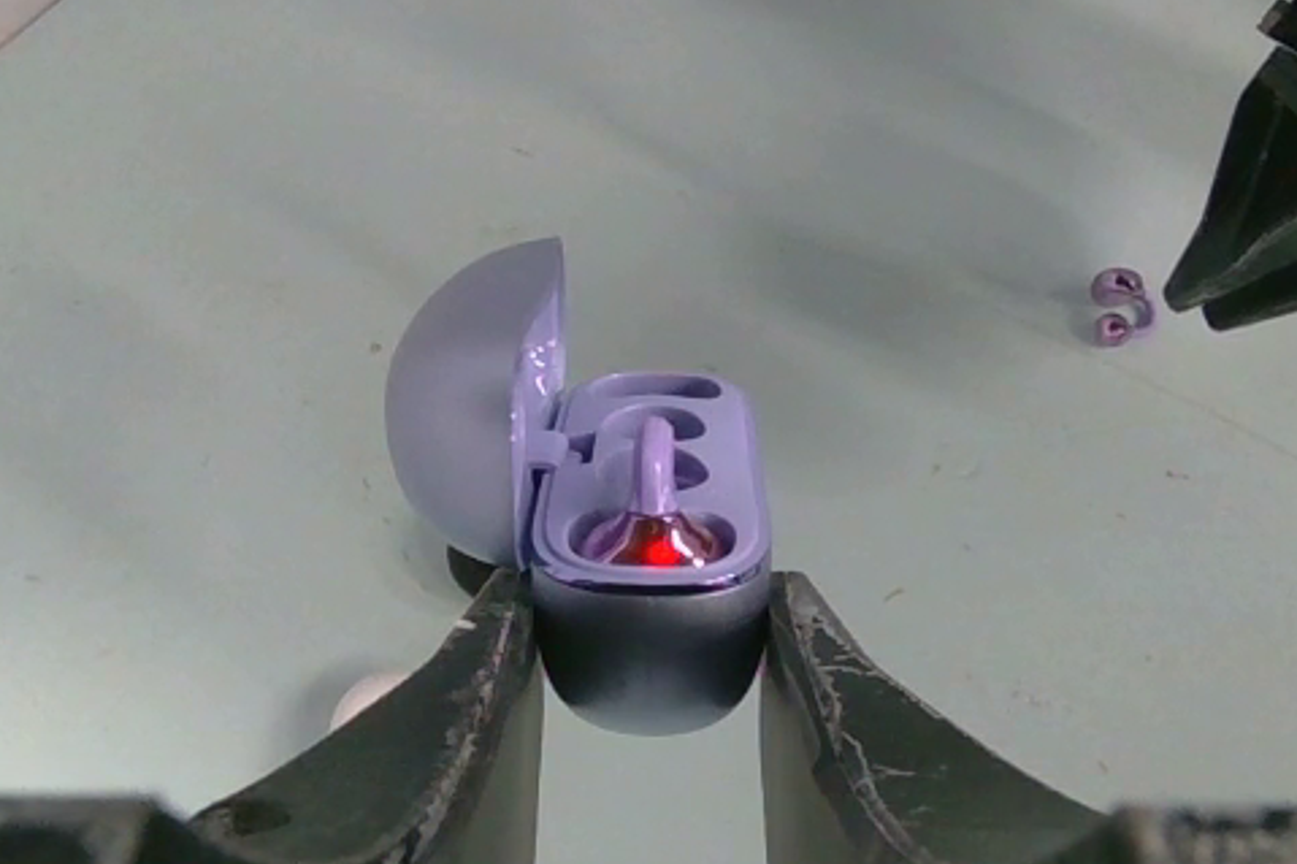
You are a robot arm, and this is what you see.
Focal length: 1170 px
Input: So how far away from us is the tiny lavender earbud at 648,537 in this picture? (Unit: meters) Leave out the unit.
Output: 0.125
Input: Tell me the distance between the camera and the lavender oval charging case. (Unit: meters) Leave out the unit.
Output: 0.126
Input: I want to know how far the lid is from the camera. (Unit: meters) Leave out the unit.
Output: 0.126
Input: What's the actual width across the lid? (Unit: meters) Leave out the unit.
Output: 0.019
